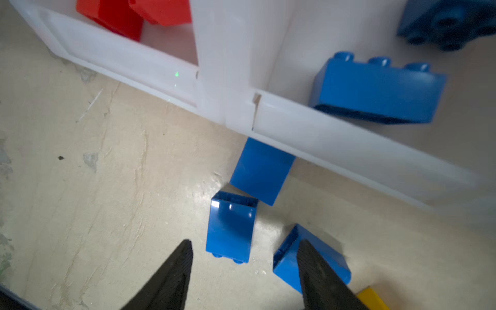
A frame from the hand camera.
[request] Using screen coordinates where y increases downward, is the dy needed to move a cursor from the blue lego at (372,92) to the yellow block at (367,296) negative or positive? Return JSON.
[reply] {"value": "positive"}
[request] Looking through the camera, which side of the blue brick at (264,164) does the yellow block at (367,296) not sit on, left or right? Return JSON.
[reply] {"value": "left"}
[request] Would the blue lego at (372,92) have a smaller row number than the blue brick at (264,164) in an image array where row 0 is the top? Return JSON.
[reply] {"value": "yes"}
[request] If the yellow block at (367,296) started tipping sideways toward the blue brick at (264,164), which side of the yellow block at (367,296), right or left as the camera sees it, would need a brace? Return JSON.
[reply] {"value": "left"}
[request] Facing the lens head-on, would the blue lego at (372,92) be off to your left or right? Return JSON.
[reply] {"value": "left"}
